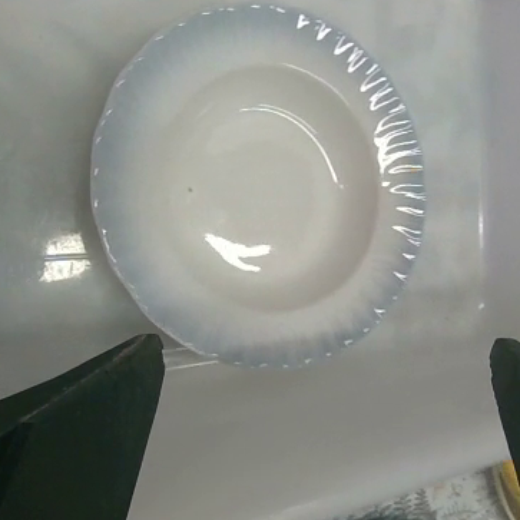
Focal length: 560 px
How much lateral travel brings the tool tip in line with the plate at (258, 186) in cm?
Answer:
Left 4.1 cm
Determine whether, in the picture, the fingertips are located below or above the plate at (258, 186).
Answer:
Below
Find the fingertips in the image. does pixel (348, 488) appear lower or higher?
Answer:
Lower
